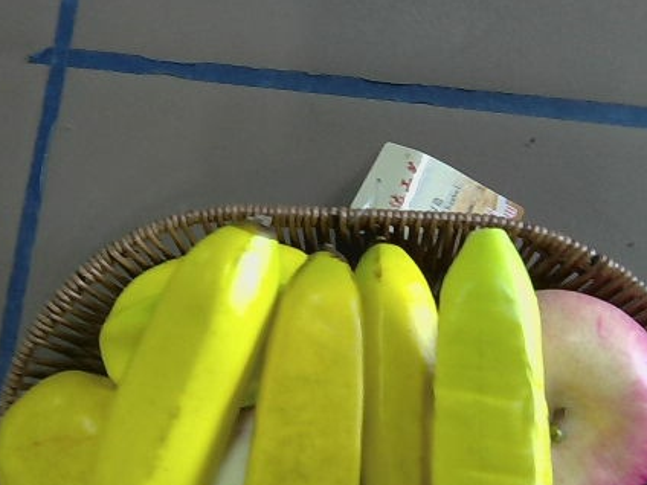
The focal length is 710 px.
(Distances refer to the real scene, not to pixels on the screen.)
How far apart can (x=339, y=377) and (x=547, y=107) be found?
0.181 m

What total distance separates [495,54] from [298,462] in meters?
0.220

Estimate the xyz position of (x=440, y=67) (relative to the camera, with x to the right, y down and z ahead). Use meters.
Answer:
(0.057, -0.086, 0.347)

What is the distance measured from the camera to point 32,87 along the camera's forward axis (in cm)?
36.7

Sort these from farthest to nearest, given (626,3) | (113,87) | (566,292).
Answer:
1. (113,87)
2. (626,3)
3. (566,292)

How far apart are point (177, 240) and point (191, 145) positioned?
0.066 meters

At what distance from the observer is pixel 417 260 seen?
1.018 feet

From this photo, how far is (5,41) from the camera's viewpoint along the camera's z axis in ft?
1.218

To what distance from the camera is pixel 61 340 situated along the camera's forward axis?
319 mm

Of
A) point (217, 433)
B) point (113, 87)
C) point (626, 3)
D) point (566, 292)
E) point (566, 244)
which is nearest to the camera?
point (217, 433)

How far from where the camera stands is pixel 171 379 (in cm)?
23.1

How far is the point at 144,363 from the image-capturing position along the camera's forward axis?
23.7 cm

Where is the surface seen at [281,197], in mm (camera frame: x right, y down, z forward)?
(-21, -22, 349)

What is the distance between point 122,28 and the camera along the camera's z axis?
36.5 centimetres

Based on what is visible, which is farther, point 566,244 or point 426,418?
point 566,244

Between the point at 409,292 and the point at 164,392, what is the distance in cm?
9.8

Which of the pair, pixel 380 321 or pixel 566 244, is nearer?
pixel 380 321

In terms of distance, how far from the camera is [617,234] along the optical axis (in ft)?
1.091

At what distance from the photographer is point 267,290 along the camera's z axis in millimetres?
246

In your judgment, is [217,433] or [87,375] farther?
[87,375]

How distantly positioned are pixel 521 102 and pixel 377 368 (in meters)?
0.164

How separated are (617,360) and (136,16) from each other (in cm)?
28.1

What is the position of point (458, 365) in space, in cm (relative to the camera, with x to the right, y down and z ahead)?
(4.3, 3.9, 22.8)
